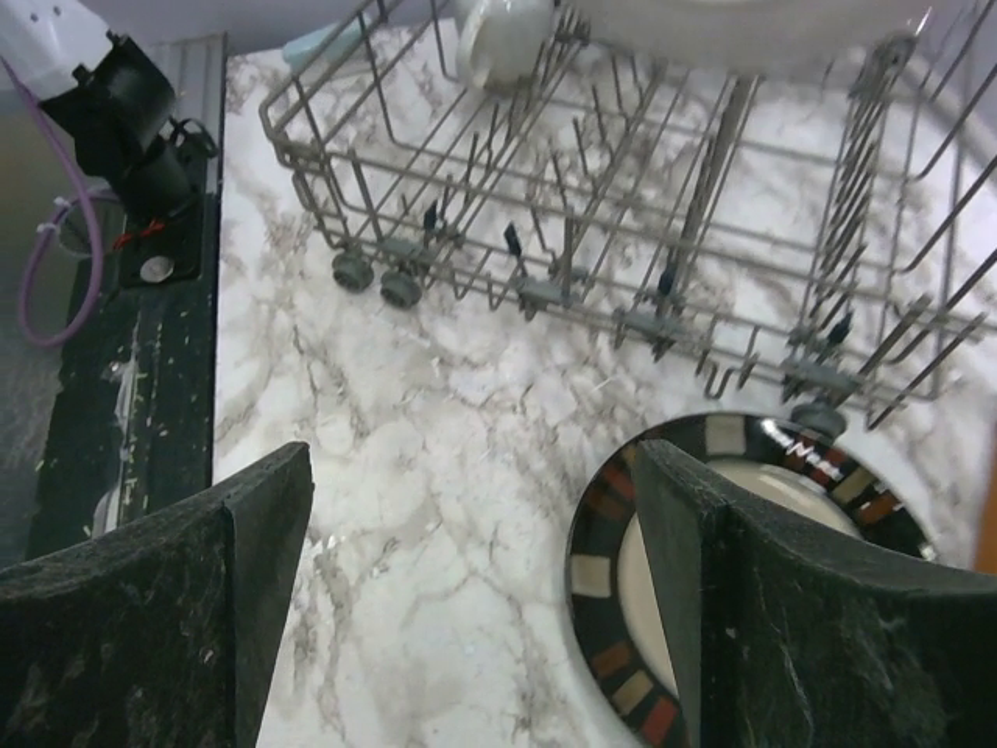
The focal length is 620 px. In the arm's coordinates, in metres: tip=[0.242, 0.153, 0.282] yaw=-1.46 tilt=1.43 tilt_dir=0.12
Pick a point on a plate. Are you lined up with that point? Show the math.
Plate: at (781, 460)
Spot straight below the gripper: (505, 635)
Offset right in the image ≈ 0.186 m
Offset up in the image ≈ 0.100 m
Image right, in the arm's axes = (cos(yaw), sin(yaw)) = (cos(-1.46), sin(-1.46)) = (0.111, -0.994)
Image up, in the arm's axes = (-sin(yaw), cos(yaw)) = (0.994, 0.111)
Move = offset right × image right + offset up × image up = 0.186 × (0.111, -0.994) + 0.100 × (0.994, 0.111) = (0.120, -0.174) m
New position = tip + move = (0.242, 0.153) + (0.120, -0.174) = (0.362, -0.021) m
Distance to move = √(0.120² + (-0.174)²) = 0.211 m
Lined up (within 0.02 m)? 0.211 ≥ 0.02, so no
